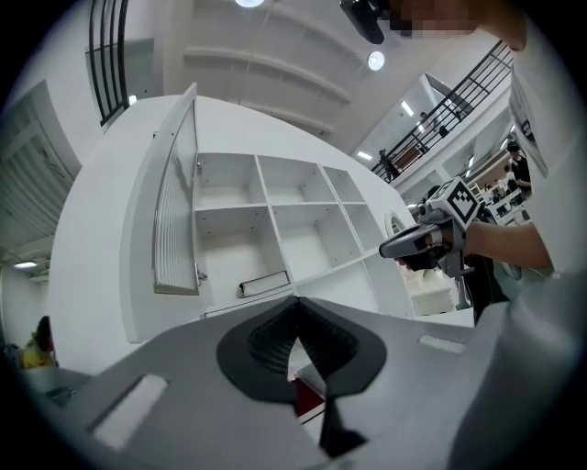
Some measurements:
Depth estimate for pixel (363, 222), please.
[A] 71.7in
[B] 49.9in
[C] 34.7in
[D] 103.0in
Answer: [C]
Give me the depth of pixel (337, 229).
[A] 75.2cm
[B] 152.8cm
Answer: [A]
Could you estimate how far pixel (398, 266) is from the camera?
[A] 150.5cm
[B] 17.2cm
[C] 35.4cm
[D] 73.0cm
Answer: [D]
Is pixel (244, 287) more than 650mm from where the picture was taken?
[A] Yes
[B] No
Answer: [B]
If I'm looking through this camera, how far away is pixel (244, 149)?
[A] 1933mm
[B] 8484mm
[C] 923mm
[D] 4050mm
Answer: [C]
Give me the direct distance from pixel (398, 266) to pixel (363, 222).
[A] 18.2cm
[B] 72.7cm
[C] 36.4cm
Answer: [C]
